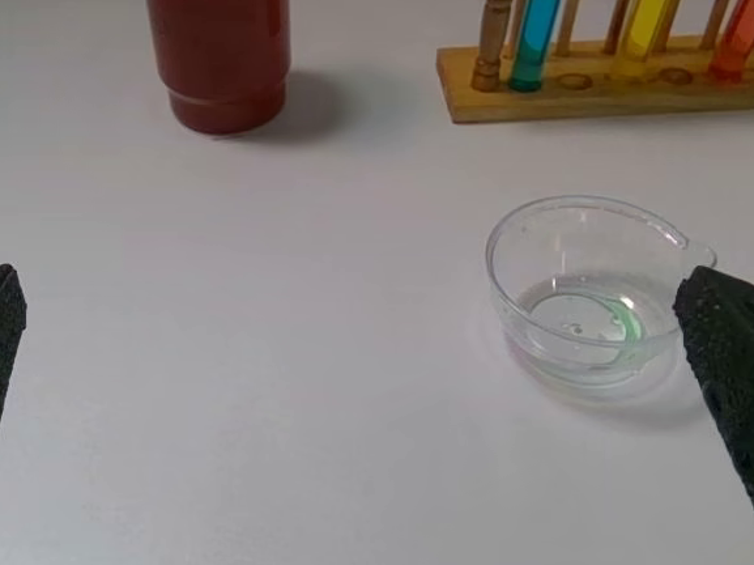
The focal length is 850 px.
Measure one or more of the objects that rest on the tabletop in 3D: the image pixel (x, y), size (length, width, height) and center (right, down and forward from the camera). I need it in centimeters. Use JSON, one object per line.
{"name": "clear glass bowl", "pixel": [584, 288], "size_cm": [8.7, 8.3, 3.9], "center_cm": [8.7, 0.6, 37.5]}

